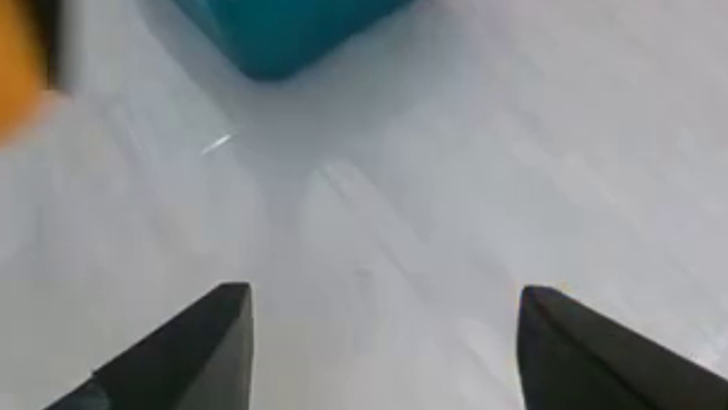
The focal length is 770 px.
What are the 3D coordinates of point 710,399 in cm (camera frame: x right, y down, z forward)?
(3.3, 1.8, 7.5)

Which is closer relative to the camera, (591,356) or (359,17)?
(591,356)

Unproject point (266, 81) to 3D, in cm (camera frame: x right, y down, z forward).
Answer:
(-4.6, -5.8, 36.2)

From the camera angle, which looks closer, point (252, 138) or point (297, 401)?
point (297, 401)

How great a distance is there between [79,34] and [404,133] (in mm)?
187

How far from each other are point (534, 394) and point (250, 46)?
25.7 cm

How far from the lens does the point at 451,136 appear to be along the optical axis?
33.5cm

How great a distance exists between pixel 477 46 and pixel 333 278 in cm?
13.2

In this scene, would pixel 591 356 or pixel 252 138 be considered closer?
pixel 591 356

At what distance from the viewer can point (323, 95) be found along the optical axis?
0.354 m

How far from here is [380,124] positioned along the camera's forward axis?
342 mm

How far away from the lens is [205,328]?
0.088 m

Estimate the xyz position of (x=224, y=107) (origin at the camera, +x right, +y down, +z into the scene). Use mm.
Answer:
(-66, -46, 358)

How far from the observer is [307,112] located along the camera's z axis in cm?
35.1

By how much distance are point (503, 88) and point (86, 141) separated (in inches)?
7.67

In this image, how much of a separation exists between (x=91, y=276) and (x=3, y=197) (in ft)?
0.220

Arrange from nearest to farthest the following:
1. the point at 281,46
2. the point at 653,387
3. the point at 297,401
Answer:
the point at 653,387 < the point at 297,401 < the point at 281,46

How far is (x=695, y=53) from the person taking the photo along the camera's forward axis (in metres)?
0.341

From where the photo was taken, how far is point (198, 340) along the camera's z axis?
0.084m

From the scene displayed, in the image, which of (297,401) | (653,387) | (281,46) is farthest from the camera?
(281,46)

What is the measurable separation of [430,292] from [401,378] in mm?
35

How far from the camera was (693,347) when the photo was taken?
0.277m

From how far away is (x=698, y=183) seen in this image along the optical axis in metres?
0.309
